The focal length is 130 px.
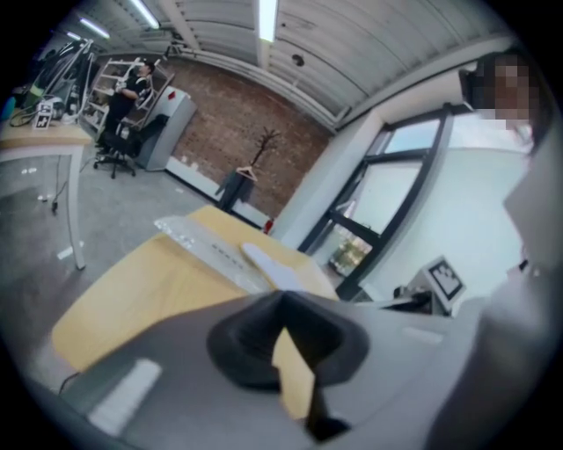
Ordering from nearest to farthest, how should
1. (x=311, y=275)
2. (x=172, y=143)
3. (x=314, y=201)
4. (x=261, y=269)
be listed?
1. (x=261, y=269)
2. (x=311, y=275)
3. (x=314, y=201)
4. (x=172, y=143)

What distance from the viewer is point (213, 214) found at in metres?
0.490

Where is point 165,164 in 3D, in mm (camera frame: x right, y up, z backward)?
(-2349, 1205, -2018)

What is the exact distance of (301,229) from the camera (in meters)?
1.611

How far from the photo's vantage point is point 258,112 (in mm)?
2022

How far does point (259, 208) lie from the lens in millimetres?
2580

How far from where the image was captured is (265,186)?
246.9cm

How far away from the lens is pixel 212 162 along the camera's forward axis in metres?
2.215

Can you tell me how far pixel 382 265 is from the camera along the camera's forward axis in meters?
0.728

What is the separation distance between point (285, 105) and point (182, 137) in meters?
2.097

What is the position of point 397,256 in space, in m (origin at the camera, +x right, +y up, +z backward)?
(0.733, -0.204, -0.678)

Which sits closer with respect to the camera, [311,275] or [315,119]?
[311,275]

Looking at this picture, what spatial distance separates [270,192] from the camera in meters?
2.512

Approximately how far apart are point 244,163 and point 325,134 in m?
1.675

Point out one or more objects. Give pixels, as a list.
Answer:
- person [131, 83]

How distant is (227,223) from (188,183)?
2555mm

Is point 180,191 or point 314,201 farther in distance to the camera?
point 180,191

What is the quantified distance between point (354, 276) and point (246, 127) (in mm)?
2773
